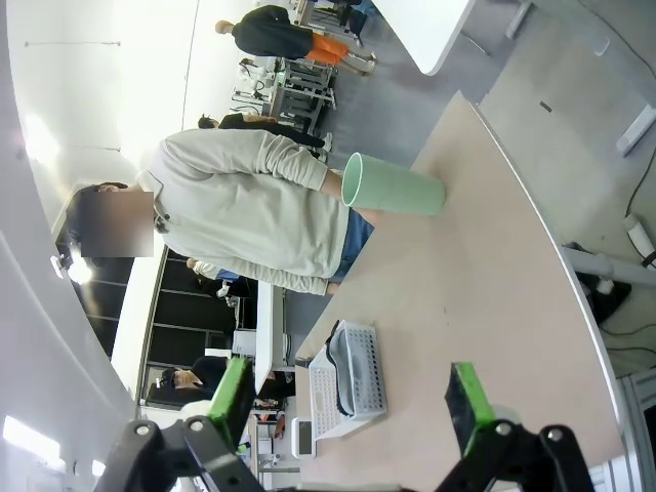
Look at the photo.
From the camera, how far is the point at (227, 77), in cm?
511.9
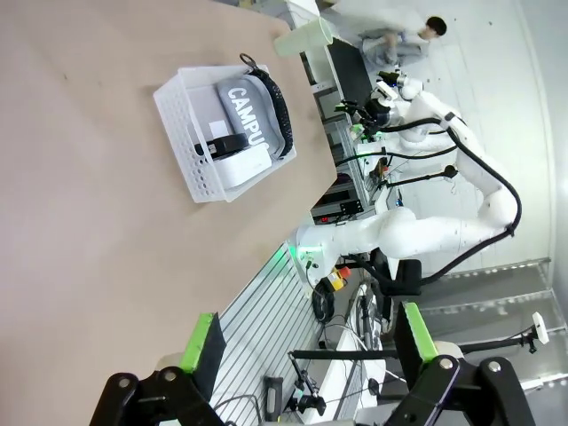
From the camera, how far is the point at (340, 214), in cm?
219.0
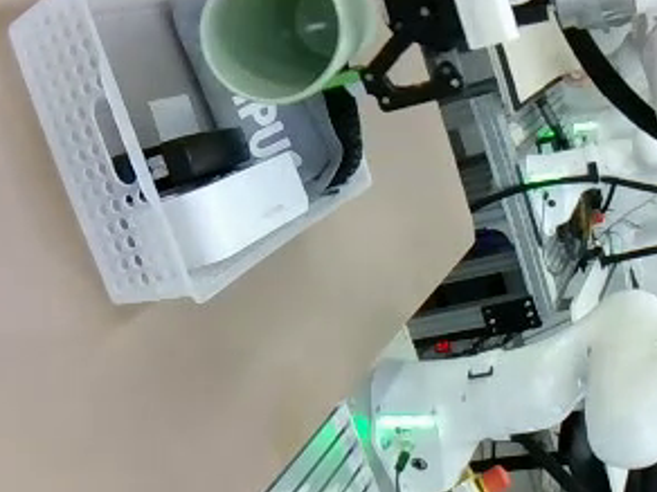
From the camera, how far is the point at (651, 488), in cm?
226.6
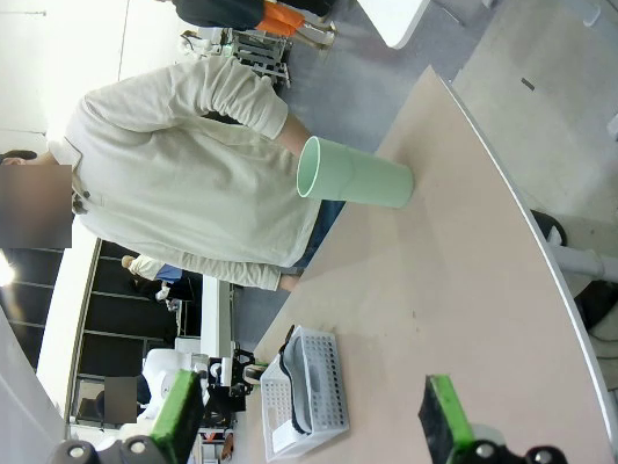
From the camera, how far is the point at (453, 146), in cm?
53.2
